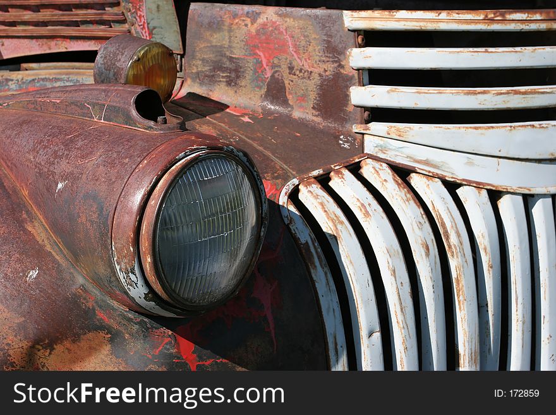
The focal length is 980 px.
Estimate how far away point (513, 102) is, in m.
1.409
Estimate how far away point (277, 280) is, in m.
1.268
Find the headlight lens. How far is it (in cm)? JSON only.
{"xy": [206, 231], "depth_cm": 109.1}
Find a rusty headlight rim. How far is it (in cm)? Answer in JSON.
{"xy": [155, 218], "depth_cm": 106.4}
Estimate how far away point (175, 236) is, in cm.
107.8
